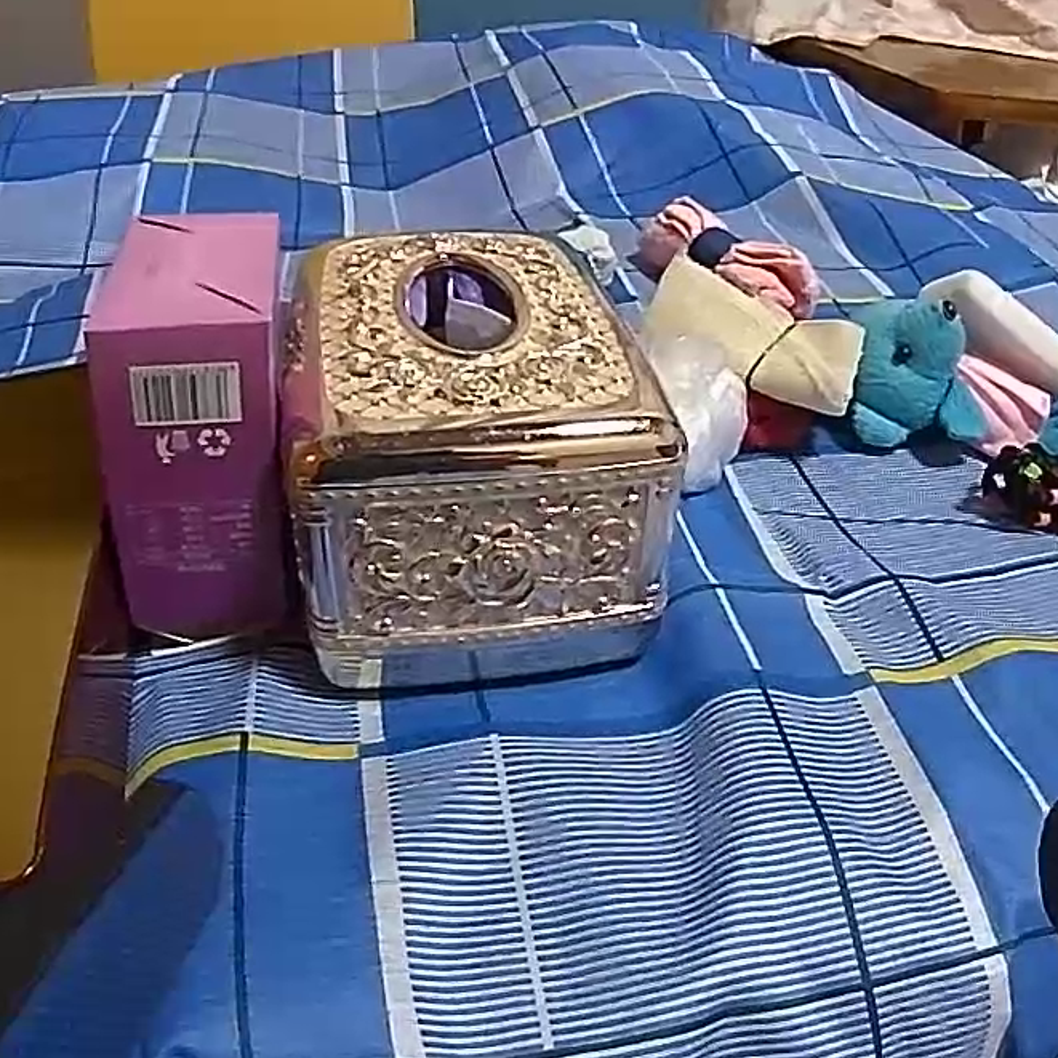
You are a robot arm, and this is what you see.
Query: If this image were displayed mirrored, would the purple box near x=178, y=320 show up on the right or left half?
Result: Right.
Query: Should someone behind the camera, looking the same way, grab the blue plush toy near x=908, y=384 with their right or left hand to avoid reaching across their body?
Result: Right.
